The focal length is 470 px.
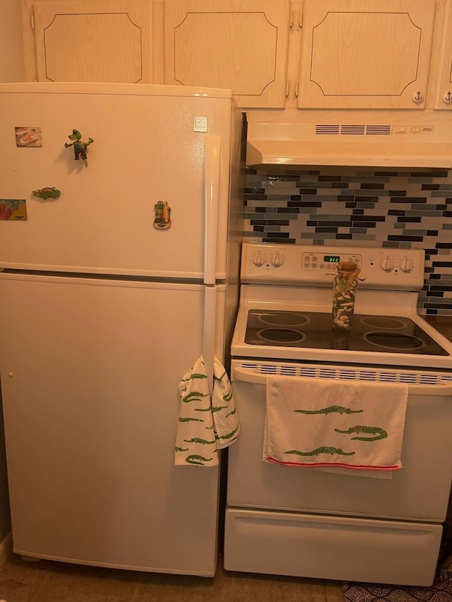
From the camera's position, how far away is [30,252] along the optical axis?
142cm

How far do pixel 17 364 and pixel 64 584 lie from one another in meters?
0.82

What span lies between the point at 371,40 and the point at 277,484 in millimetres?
1523

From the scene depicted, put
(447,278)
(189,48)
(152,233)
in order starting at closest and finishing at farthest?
1. (152,233)
2. (189,48)
3. (447,278)

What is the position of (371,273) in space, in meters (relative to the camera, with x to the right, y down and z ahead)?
(0.60, -0.11, 1.94)

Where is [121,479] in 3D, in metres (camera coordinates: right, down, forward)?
(-0.35, 0.59, 1.54)

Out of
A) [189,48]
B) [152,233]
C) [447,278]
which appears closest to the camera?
[152,233]

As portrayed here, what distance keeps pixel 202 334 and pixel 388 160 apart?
2.75 ft

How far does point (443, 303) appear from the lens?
203 cm

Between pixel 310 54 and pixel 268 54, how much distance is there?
0.14 meters

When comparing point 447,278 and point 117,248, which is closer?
point 117,248

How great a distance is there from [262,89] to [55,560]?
183 cm

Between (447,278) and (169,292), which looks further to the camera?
(447,278)

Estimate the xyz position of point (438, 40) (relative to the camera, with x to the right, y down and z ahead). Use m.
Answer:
(0.71, -0.87, 1.55)

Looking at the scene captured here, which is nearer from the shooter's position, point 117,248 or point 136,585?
point 117,248

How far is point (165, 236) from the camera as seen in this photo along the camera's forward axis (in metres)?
1.35

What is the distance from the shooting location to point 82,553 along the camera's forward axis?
5.34 ft

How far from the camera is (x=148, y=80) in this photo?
1669 mm

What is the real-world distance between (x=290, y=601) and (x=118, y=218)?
140cm

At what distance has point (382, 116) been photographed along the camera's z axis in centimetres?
162

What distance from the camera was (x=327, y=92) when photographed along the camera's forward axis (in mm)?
1613

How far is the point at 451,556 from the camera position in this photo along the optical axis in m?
1.73

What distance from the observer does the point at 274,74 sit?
1621mm
